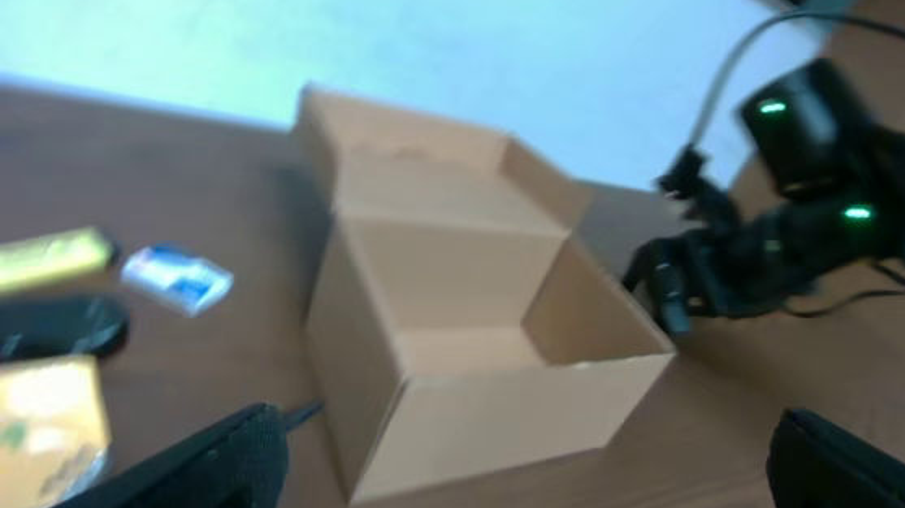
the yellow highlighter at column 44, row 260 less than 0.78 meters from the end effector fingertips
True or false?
True

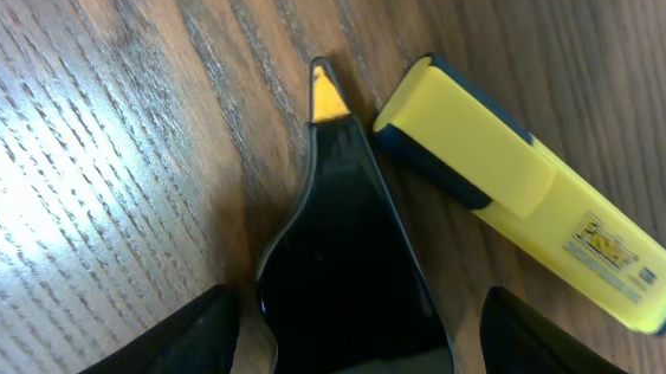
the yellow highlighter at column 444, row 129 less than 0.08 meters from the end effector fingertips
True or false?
True

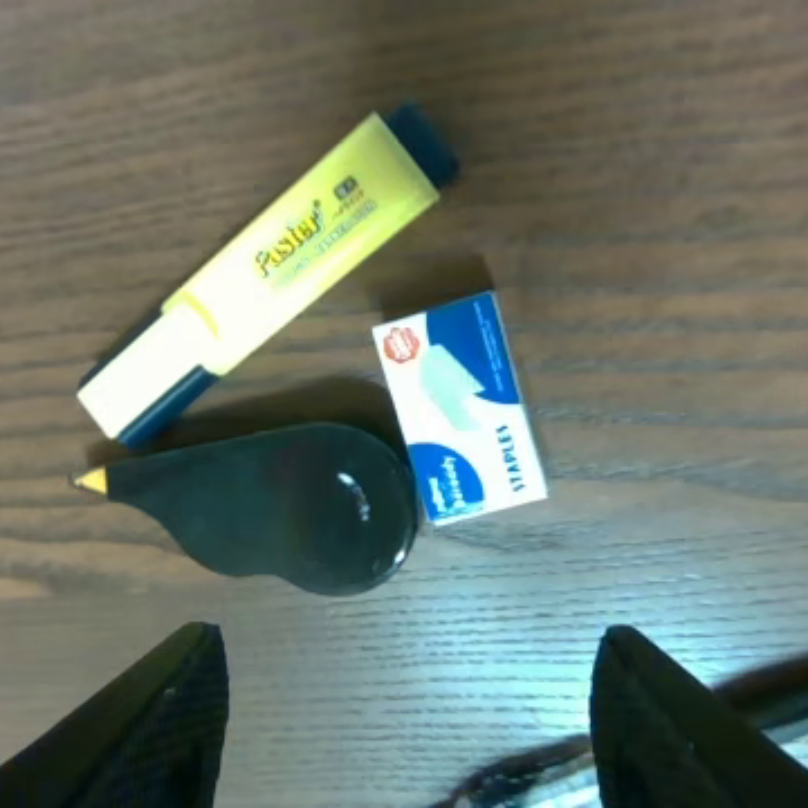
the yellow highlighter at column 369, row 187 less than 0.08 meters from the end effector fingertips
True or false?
False

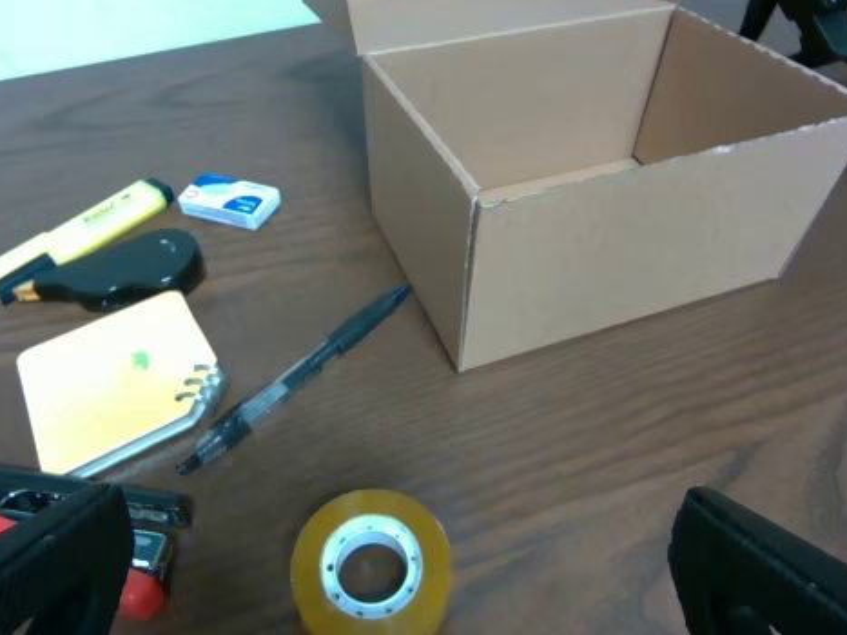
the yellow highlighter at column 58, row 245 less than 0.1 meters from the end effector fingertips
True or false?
False

